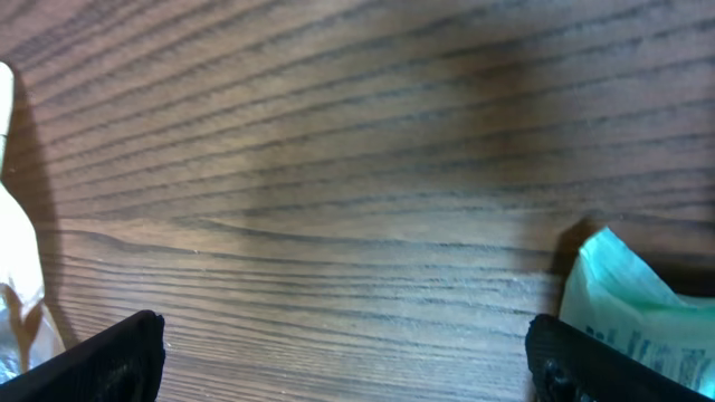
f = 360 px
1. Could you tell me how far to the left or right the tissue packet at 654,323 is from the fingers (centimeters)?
Approximately 7.2 cm to the right.
